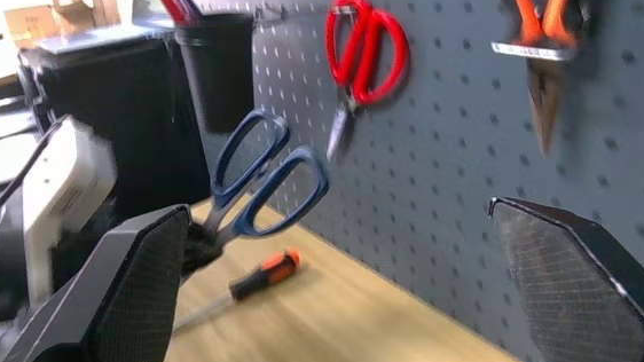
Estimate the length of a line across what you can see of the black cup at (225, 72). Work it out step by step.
True size ~ 6.7 cm
Edges: (187, 73), (253, 72)
Size in pixels = sqrt((253 - 187)**2 + (73 - 72)**2) = 66 px
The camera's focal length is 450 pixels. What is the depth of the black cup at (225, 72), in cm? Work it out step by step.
Distance from the camera = focal length * true size / size in pixels = 450 * 6.7 / 66 = 45.7 cm
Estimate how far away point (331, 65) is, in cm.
40.0
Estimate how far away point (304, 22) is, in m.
0.434
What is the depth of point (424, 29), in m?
0.326
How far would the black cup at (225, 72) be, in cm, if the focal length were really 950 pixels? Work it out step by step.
Distance from the camera = focal length * true size / size in pixels = 950 * 6.7 / 66 = 96.4 cm
